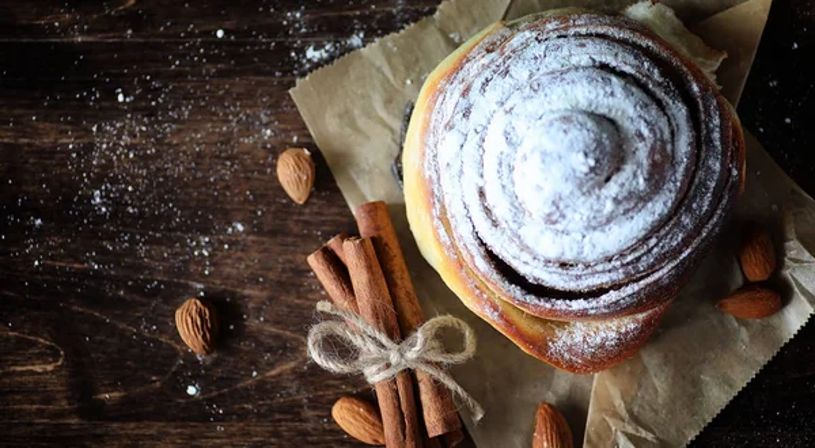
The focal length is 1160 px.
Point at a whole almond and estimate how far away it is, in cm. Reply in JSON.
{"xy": [751, 302], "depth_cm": 39.8}
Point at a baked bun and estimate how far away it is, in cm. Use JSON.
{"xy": [571, 181], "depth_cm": 33.6}
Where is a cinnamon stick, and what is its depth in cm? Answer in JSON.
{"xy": [408, 315], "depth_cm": 40.5}
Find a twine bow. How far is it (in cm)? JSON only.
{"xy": [391, 352], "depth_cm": 39.1}
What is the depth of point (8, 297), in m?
0.440
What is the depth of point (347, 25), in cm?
42.6
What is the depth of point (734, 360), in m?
0.406
